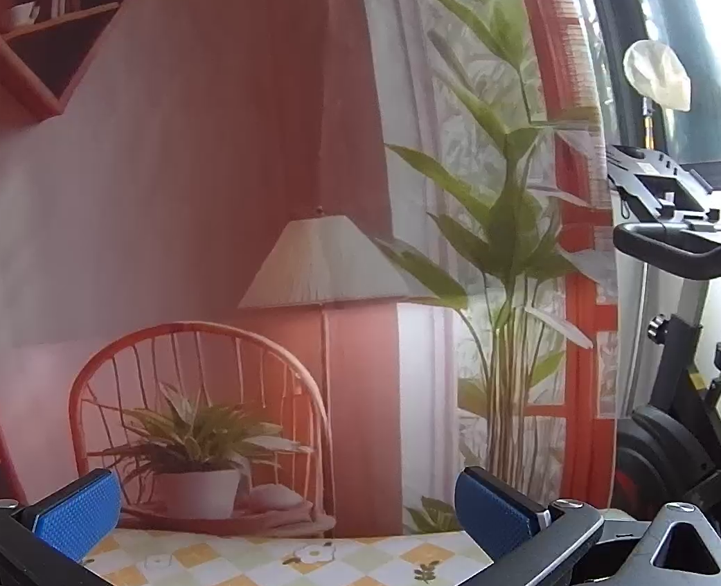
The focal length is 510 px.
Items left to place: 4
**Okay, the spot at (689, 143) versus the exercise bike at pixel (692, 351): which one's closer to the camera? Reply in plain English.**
That would be the exercise bike at pixel (692, 351).

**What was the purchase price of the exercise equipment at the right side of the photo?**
The photo cannot show its price.

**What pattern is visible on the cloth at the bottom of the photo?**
Coloured checks with leaves and flowers.

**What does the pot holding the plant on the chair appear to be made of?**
The pot appears to be made of ceramic or plastic.

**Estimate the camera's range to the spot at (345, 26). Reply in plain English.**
Estimated at 70.8 centimeters.

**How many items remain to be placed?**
There are 4 items left to place.

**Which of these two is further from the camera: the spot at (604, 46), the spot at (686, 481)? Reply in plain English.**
It would be the spot at (604, 46).

